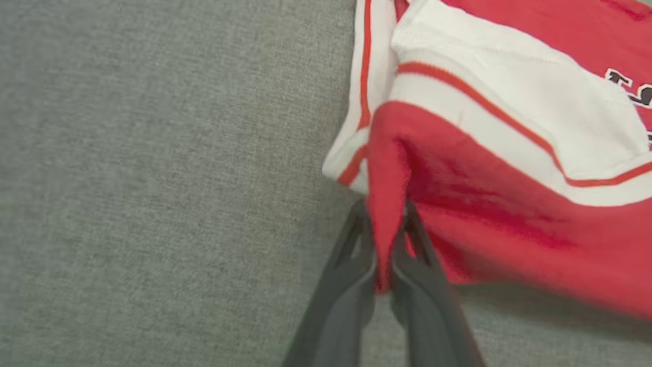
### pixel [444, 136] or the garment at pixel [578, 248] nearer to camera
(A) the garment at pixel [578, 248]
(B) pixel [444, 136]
B

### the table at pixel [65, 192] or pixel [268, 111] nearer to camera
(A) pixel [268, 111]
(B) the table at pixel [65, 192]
B

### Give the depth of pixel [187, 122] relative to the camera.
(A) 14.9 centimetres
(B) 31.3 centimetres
A

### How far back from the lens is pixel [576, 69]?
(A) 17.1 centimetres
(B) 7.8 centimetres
A

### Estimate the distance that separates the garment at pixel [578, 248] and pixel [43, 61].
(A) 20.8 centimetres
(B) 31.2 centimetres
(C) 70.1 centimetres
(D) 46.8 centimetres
A

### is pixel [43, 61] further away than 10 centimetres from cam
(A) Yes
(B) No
A

